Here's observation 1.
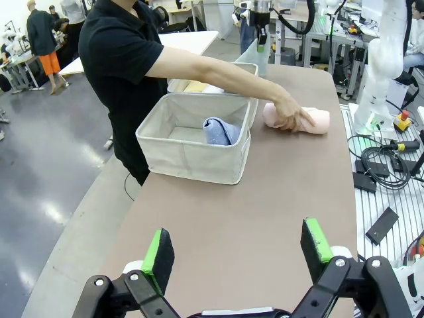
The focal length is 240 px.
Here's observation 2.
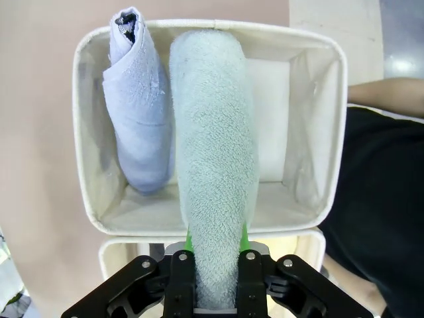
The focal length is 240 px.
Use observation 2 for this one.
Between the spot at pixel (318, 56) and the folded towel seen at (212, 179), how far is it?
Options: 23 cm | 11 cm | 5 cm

23 cm

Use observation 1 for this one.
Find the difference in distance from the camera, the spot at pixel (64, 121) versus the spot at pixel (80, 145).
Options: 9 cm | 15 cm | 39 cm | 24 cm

39 cm

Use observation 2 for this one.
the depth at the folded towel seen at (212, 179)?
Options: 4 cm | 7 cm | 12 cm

12 cm

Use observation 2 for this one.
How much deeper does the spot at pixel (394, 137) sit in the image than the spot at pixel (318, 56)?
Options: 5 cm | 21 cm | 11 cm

5 cm

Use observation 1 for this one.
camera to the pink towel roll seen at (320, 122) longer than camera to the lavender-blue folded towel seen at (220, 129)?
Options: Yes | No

Yes

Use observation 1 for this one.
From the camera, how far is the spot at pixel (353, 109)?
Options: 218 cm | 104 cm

104 cm

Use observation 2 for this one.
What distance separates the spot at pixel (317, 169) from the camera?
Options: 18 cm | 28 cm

28 cm

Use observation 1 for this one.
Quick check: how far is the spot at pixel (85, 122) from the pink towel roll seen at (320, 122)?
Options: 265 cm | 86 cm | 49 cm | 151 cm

265 cm

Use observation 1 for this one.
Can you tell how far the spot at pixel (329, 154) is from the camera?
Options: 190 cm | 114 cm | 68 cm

68 cm

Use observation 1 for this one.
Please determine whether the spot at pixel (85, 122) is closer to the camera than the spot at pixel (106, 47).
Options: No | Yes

No

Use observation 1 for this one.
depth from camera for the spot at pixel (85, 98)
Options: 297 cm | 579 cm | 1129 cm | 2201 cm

297 cm

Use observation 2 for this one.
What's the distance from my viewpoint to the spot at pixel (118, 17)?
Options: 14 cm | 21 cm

14 cm

